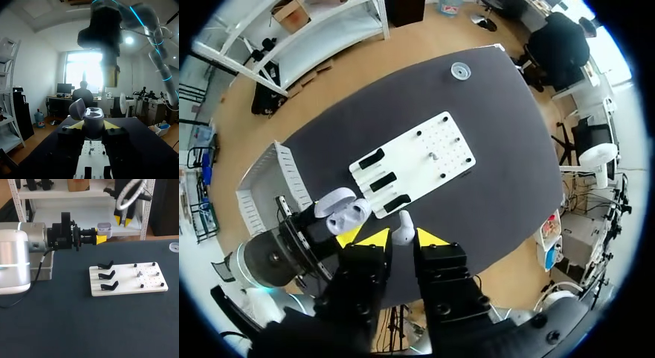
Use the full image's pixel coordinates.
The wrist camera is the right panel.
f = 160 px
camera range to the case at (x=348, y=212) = 144 millimeters
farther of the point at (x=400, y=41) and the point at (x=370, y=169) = The point at (x=400, y=41)
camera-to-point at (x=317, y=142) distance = 389 millimeters
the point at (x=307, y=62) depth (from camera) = 935 millimeters
